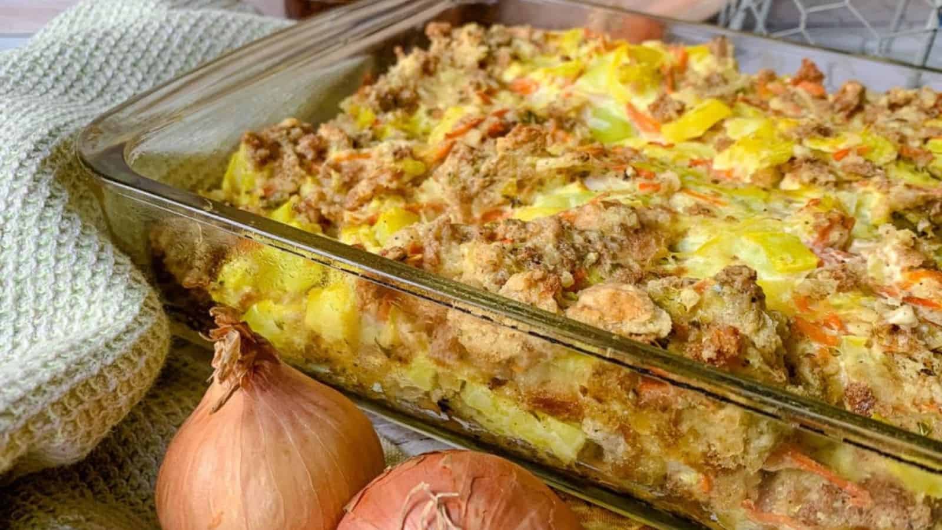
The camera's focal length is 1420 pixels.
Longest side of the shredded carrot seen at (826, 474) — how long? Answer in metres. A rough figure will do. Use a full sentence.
End to end, the shredded carrot seen at (826, 474) spans about 0.03 m.
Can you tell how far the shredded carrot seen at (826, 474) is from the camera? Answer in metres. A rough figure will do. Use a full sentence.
Seen from the camera, the shredded carrot seen at (826, 474) lies at a depth of 0.37 m.
